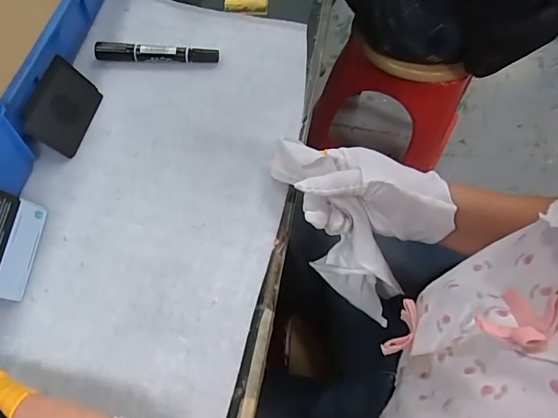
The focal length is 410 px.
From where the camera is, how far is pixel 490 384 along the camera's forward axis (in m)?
0.225

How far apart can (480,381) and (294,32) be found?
0.406m

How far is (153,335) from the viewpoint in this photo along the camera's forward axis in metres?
0.327

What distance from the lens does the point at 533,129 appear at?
1313 mm

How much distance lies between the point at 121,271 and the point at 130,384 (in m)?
0.090

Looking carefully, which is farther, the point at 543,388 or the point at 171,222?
the point at 171,222

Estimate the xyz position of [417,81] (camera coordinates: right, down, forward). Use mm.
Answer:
(277, -264, 861)

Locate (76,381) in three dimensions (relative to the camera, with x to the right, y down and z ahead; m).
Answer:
(-0.159, 0.134, 0.309)

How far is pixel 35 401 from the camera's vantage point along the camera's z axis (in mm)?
264

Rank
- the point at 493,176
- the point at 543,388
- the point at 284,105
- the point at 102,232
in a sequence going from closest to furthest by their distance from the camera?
the point at 543,388 → the point at 102,232 → the point at 284,105 → the point at 493,176

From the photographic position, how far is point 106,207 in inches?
14.64

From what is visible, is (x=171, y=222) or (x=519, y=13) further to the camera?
(x=519, y=13)

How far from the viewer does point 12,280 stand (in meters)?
0.325

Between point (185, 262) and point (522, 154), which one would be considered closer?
point (185, 262)

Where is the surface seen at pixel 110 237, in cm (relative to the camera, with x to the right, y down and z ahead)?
(-15.6, 2.6, 35.9)

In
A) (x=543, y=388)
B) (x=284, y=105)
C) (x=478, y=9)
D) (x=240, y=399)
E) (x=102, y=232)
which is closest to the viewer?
(x=543, y=388)

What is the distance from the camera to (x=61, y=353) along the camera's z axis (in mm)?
316

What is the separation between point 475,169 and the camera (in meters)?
1.268

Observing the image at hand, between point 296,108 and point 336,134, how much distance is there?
89.8 cm

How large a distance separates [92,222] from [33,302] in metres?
0.083

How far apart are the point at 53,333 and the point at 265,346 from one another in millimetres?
174

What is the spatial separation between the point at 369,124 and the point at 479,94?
35.7 centimetres

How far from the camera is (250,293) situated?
343 millimetres
